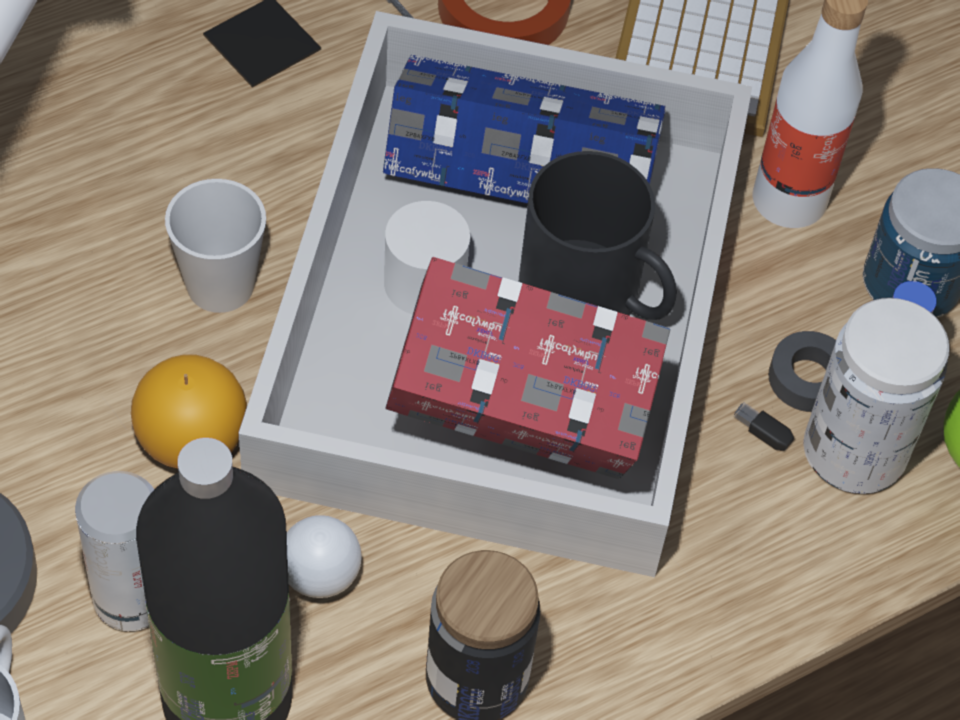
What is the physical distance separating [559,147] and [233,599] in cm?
52.9

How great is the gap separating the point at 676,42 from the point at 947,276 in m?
0.324

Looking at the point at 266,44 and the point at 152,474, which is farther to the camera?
the point at 266,44

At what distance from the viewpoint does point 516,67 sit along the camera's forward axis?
5.675ft

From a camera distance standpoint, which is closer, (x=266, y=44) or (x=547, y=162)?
(x=547, y=162)

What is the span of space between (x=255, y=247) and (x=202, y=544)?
0.394 m

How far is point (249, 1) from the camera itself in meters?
1.827

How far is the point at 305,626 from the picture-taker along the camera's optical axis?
1.516 meters

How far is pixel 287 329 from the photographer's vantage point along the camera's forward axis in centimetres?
156.0

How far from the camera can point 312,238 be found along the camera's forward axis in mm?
1605

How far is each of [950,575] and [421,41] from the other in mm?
578

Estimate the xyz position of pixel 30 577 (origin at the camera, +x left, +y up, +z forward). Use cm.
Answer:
(30.5, -14.8, 149.5)

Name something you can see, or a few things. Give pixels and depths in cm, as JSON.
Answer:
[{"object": "ball", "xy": [322, 556], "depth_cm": 148.7}]

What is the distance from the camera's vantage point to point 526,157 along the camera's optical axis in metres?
1.670

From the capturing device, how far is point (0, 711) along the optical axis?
57.53 inches

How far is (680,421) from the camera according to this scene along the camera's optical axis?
5.041ft

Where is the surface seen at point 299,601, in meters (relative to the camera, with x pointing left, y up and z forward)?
(0.125, -0.167, 1.527)

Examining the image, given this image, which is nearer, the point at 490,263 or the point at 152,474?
the point at 152,474
